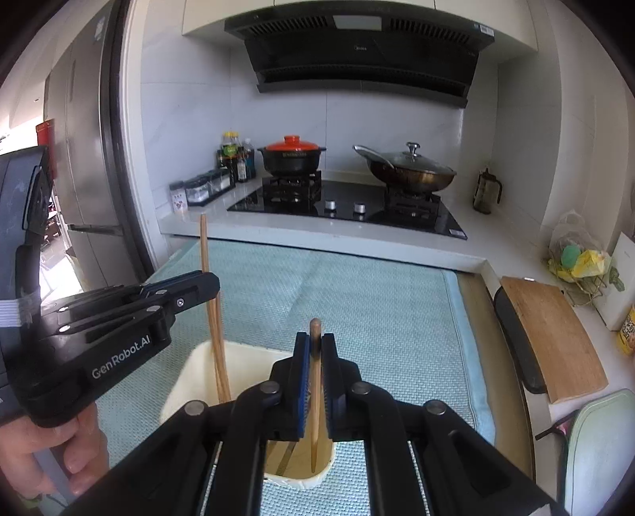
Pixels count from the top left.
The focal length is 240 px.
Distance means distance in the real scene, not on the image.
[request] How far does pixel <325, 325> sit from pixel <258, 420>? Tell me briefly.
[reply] Roughly 14.9 inches in a straight line.
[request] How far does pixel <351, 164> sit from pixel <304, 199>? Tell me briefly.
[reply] Roughly 15.3 inches in a straight line.
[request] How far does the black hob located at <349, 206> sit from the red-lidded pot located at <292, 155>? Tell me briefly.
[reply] Roughly 10.2 inches in a straight line.
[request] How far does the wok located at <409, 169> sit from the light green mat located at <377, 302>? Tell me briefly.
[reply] Roughly 16.0 inches in a straight line.
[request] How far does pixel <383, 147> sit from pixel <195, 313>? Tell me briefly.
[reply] Roughly 38.2 inches in a straight line.
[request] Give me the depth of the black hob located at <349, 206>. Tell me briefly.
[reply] About 29.5 inches from the camera.
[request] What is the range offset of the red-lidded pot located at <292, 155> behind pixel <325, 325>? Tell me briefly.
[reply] Roughly 11.8 inches.
